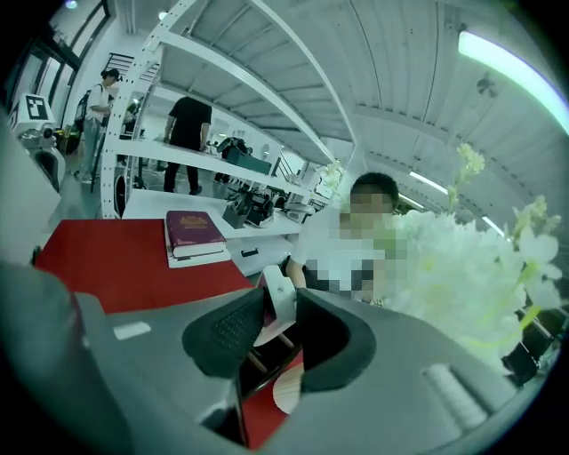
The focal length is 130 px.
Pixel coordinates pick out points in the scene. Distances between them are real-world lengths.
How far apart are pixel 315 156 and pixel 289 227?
0.875 m

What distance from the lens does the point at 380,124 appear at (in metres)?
1.972

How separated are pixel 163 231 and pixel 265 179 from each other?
0.603m

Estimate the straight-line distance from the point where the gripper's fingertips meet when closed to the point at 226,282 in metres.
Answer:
0.299

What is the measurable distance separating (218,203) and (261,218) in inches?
18.42

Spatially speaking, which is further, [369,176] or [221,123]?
[221,123]

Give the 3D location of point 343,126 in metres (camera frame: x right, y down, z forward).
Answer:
(0.669, -1.037, 1.210)

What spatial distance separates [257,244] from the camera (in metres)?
1.365

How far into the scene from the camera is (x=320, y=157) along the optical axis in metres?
1.368

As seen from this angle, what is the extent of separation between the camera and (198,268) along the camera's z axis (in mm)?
338

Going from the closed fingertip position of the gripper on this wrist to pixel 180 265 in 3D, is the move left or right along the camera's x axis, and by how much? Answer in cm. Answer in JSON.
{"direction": "left", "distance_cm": 27.0}

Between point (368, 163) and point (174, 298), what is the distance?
5.487 metres

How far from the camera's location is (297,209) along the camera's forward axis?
162.8cm

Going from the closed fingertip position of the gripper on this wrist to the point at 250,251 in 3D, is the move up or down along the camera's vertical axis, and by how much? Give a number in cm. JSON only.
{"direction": "down", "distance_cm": 20.5}

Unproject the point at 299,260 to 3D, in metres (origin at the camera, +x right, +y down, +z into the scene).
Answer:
(0.093, 0.210, 0.709)

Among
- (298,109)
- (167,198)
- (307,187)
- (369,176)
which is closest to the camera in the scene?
(369,176)

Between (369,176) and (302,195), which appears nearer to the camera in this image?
(369,176)

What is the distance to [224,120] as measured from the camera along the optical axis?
12.016ft

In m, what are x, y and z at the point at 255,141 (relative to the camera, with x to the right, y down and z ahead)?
(-0.792, -2.423, 3.679)

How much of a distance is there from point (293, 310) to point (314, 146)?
124.9 centimetres

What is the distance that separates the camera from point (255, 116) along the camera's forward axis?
926 millimetres

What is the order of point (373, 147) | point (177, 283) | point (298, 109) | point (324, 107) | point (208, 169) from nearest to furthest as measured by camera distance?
point (177, 283), point (208, 169), point (324, 107), point (298, 109), point (373, 147)

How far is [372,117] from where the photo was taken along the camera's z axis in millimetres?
1734

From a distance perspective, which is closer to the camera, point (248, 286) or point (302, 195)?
point (248, 286)

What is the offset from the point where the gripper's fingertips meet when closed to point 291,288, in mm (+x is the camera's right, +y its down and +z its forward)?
(15, 6, 6)

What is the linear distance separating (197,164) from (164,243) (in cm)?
34.3

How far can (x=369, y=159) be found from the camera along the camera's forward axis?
11.191ft
